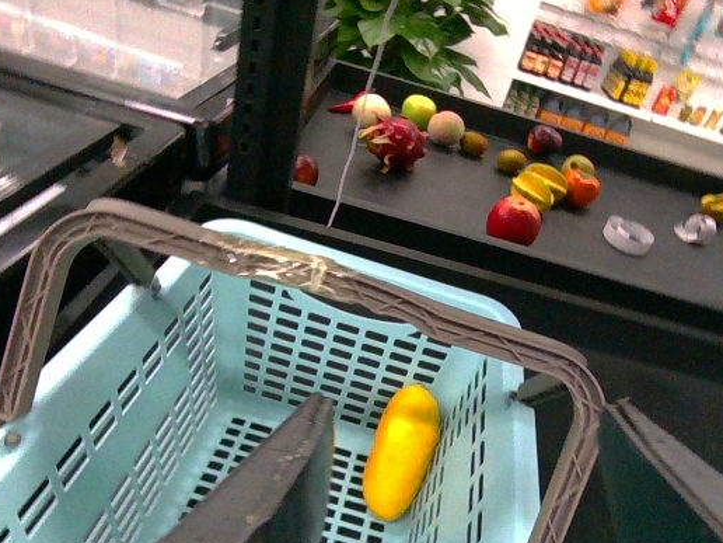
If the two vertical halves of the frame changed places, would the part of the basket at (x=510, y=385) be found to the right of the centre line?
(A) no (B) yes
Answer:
(A)
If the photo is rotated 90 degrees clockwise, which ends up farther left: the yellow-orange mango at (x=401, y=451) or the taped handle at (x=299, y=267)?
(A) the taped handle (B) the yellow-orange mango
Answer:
(B)
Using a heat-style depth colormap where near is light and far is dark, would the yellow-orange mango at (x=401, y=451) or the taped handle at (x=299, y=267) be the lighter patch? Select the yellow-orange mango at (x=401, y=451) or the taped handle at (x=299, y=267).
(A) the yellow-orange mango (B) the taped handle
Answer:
(B)
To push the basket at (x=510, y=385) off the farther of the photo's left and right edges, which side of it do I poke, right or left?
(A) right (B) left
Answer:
(A)
